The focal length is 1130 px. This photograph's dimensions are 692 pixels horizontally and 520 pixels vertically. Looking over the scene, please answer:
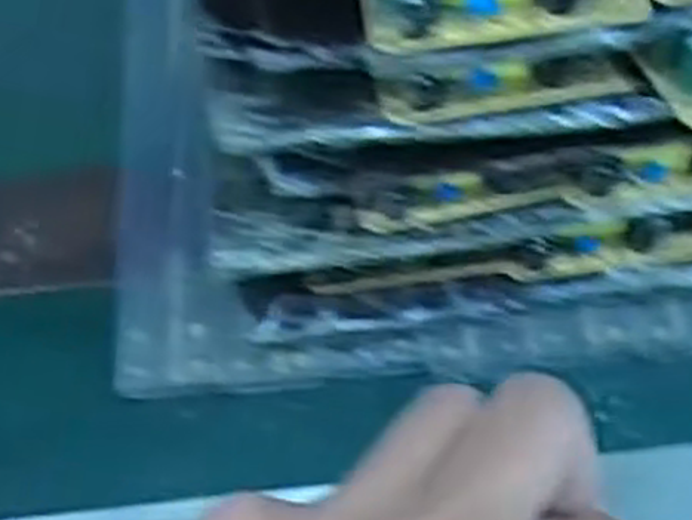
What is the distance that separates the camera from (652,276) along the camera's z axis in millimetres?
360

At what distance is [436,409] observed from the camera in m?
0.23

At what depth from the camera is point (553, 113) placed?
0.946ft

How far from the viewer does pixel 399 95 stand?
0.28 metres

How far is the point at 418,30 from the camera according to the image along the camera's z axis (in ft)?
0.85

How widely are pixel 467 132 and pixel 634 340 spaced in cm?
11.1

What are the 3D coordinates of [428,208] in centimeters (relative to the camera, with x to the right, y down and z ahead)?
(2.5, -1.5, 33.6)

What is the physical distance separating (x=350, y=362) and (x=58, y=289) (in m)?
0.10

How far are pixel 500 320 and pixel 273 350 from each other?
0.07 meters

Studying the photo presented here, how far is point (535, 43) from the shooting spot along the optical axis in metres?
0.26

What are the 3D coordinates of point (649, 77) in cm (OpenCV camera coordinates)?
(7.7, -4.6, 28.6)

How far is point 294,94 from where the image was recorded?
0.976 feet

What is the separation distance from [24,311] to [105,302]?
29mm

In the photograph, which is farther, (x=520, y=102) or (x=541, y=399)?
(x=520, y=102)

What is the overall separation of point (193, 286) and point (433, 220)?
87mm

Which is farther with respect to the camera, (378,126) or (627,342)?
(627,342)

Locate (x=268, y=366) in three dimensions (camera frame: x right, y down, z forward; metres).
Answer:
(-0.025, 0.034, 0.362)

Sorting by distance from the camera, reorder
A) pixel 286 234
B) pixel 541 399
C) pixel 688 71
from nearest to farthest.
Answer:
pixel 541 399, pixel 688 71, pixel 286 234

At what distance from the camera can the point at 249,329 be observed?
361mm

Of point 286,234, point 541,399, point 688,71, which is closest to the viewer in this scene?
point 541,399

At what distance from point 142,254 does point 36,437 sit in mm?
70

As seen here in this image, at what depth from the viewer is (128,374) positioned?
0.36 meters
